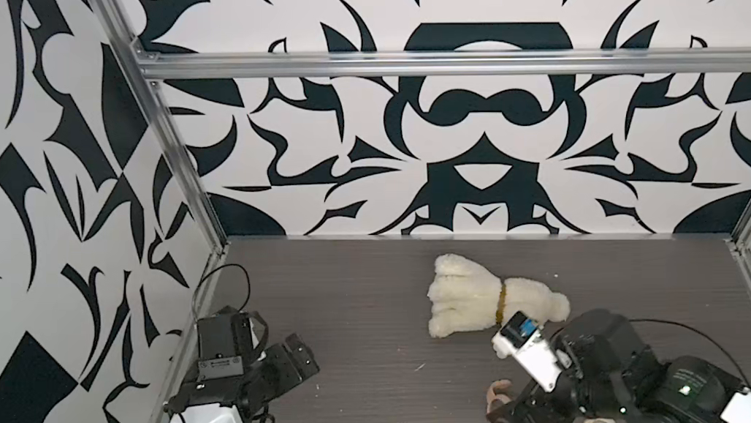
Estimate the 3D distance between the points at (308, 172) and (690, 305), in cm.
82.4
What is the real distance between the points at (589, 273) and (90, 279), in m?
0.929
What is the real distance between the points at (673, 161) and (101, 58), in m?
1.045
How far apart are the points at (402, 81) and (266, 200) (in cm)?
40.6
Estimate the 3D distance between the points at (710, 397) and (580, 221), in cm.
78.3
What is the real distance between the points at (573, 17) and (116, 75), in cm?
76.4
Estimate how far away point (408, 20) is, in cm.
89.7
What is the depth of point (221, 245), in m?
1.247
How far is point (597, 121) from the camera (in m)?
1.059
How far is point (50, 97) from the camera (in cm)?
76.6
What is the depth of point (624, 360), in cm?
54.5
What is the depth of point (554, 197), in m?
1.197
